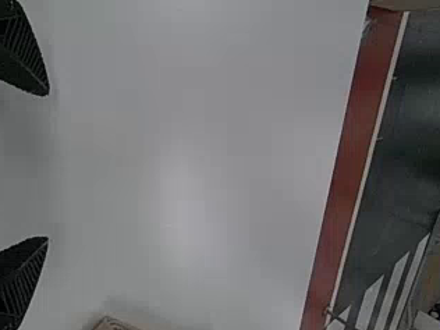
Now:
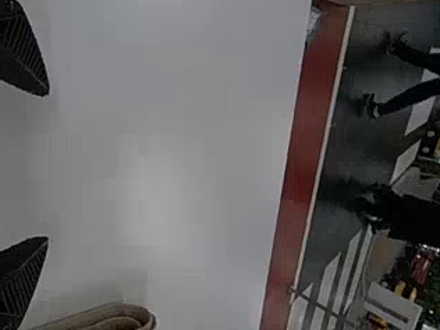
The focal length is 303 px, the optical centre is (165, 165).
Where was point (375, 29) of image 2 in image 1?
[431, 37]
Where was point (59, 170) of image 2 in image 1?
[99, 186]
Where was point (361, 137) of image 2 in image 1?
[411, 152]
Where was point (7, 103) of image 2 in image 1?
[53, 119]
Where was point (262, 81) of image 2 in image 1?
[312, 96]
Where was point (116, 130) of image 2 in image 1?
[158, 146]
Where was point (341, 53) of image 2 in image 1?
[392, 63]
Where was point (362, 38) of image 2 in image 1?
[416, 46]
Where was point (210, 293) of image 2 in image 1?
[245, 317]
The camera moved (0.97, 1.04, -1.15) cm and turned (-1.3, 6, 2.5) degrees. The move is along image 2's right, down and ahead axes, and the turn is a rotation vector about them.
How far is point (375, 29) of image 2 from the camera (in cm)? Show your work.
In image 1: (431, 37)
Lens distortion: small
Corrected for the turn = (431, 37) rotated by (1.3, -6, -2.5) degrees = (376, 29)
Parallax in x = 376 - 375 = 1 px, too small to triangulate
Estimated depth ≈ 296.2 cm
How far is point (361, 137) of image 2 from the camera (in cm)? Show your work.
In image 1: (411, 152)
Lens distortion: small
Corrected for the turn = (411, 152) rotated by (1.3, -6, -2.5) degrees = (362, 137)
Parallax in x = 362 - 361 = 1 px, too small to triangulate
Estimated depth ≈ 355.7 cm
